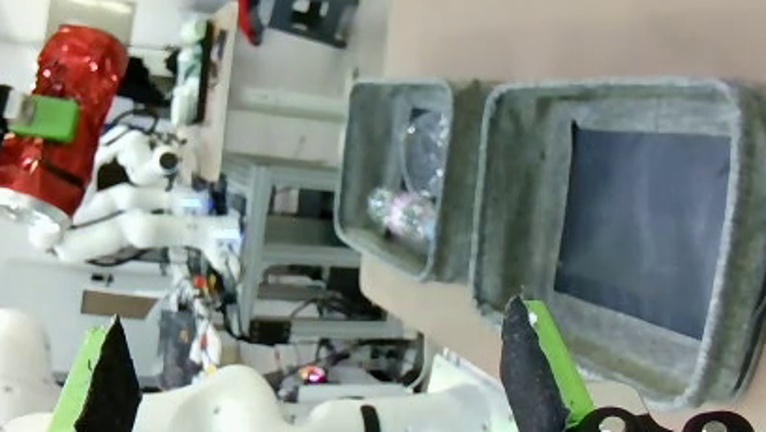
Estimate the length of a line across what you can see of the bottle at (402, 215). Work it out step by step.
Actual span ~ 5.8 cm
Edge pixels: (393, 234), (413, 194)
Apparent span = sqrt((413 - 393)**2 + (234 - 194)**2) = 45 px
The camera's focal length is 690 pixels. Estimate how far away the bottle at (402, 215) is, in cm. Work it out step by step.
Depth = focal length * actual span / apparent span = 690 * 5.8 / 45 = 88.9 cm
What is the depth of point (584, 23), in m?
0.620
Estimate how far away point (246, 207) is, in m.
2.282
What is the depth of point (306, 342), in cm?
245.8
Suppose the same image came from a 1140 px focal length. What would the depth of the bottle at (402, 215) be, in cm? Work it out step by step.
Depth = focal length * actual span / apparent span = 1140 * 5.8 / 45 = 146.9 cm
